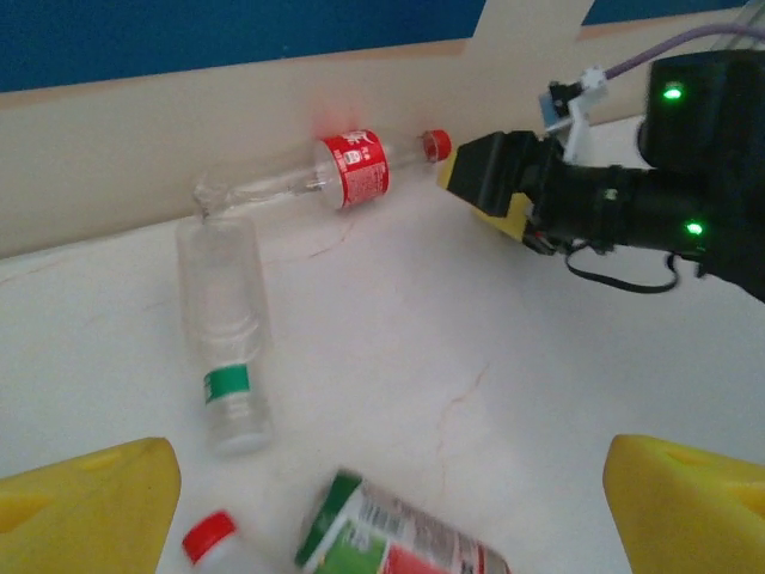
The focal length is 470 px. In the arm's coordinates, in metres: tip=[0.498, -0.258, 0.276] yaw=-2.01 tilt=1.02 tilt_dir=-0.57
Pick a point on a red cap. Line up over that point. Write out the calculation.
Red cap: pixel (216, 526)
Where the gripper would land: (317, 536)
Offset right in the picture ≈ -0.058 m
Offset up in the picture ≈ 0.007 m
Picture right, in the arm's axes = (cos(yaw), sin(yaw)) = (cos(-2.01), sin(-2.01)) = (-0.425, -0.905)
Picture up, in the arm's axes = (-sin(yaw), cos(yaw)) = (0.905, -0.425)
Move = offset right · picture right + offset up · picture up = -0.058 · (-0.425, -0.905) + 0.007 · (0.905, -0.425) = (0.031, 0.050) m
Target = tip + move = (0.498, -0.258) + (0.031, 0.050) = (0.529, -0.208) m
Length of the move = √(0.031² + 0.050²) = 0.059 m
Lined up before moving (within 0.02 m)? 0.059 ≥ 0.02, so no
